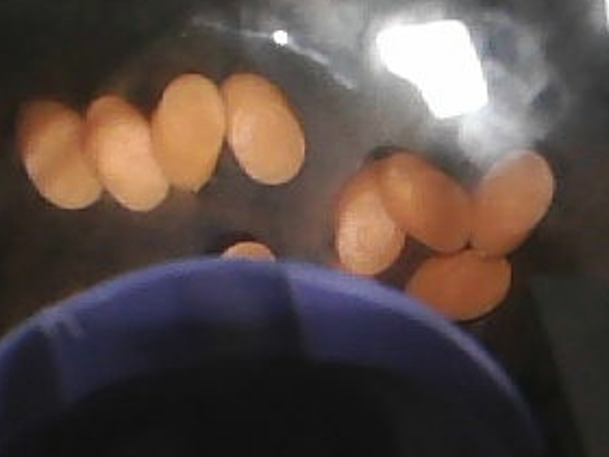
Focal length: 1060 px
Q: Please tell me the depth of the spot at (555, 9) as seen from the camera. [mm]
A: 238 millimeters.
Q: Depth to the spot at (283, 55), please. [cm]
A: Somewhere near 24.0 centimeters.
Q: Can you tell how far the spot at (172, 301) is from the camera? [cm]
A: 8.8 centimeters, roughly.
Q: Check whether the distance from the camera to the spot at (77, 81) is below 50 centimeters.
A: yes
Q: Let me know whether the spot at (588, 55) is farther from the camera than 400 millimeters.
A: no
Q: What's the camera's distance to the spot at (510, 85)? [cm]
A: The camera is 24.4 centimeters from the spot at (510, 85).
